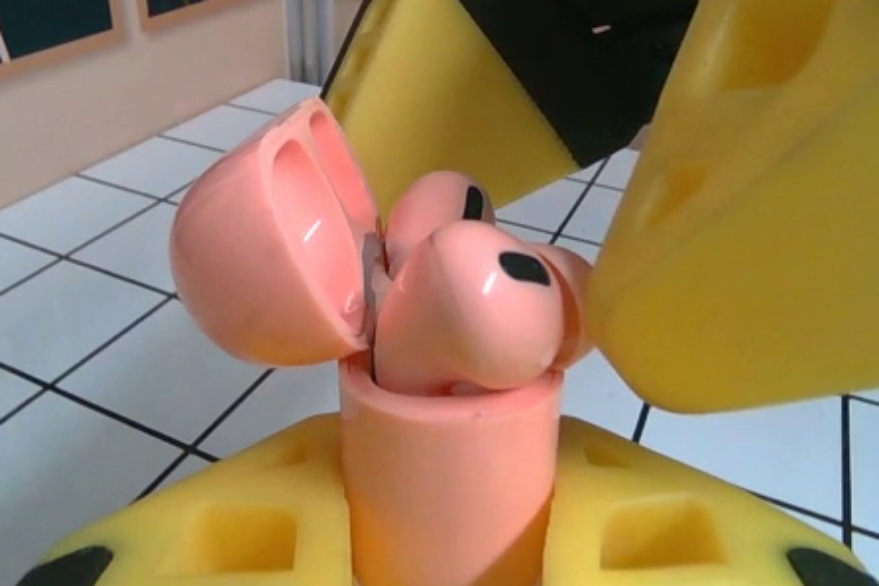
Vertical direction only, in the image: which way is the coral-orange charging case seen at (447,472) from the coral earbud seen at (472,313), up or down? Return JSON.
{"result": "down"}
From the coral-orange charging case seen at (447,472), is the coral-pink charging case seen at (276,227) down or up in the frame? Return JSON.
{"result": "up"}
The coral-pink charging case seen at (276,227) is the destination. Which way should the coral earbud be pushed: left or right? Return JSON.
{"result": "left"}
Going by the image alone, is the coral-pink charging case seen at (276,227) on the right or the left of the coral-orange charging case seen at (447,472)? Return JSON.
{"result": "left"}
